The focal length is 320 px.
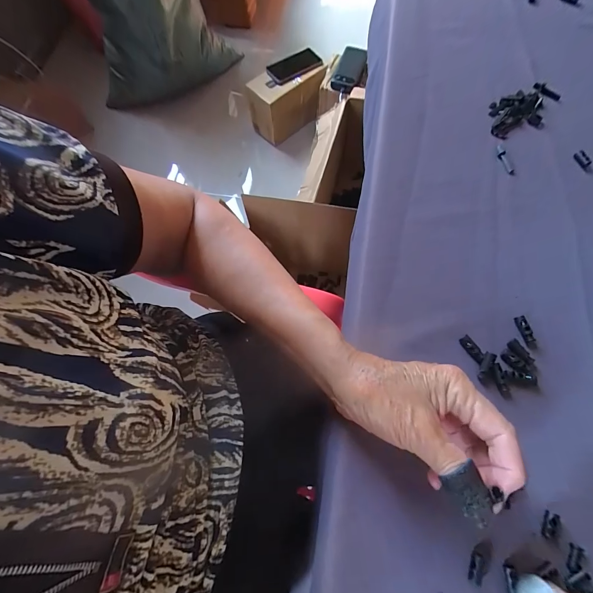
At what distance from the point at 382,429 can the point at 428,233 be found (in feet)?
0.697

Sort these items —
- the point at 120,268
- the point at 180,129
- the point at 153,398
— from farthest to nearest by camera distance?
the point at 180,129, the point at 120,268, the point at 153,398

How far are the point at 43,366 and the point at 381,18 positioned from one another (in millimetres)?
722

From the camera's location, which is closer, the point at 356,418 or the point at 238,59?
the point at 356,418

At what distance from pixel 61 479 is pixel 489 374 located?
0.994 feet

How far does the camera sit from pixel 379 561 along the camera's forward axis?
0.802ft

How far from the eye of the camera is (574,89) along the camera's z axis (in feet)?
1.296

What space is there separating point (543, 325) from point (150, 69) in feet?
4.068

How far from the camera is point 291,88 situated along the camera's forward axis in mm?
969

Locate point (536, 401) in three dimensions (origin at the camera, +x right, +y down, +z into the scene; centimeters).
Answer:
(20.5, 8.9, 26.8)

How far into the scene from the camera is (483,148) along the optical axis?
0.368 m

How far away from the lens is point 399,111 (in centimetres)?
41.2

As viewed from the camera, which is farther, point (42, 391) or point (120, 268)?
point (120, 268)

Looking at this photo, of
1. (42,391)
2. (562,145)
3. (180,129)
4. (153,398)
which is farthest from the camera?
(180,129)

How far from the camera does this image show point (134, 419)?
0.185m

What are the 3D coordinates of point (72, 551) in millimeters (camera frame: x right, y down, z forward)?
(-106, 120, 156)

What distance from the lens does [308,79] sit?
0.981 metres

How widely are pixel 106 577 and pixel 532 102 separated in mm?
586

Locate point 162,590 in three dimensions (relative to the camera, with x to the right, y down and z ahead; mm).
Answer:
(-82, 182, 202)

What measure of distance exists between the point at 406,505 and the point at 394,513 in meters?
0.012

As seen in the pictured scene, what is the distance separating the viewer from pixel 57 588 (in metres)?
0.150

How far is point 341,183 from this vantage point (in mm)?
1023

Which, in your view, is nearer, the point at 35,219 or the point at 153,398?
the point at 35,219
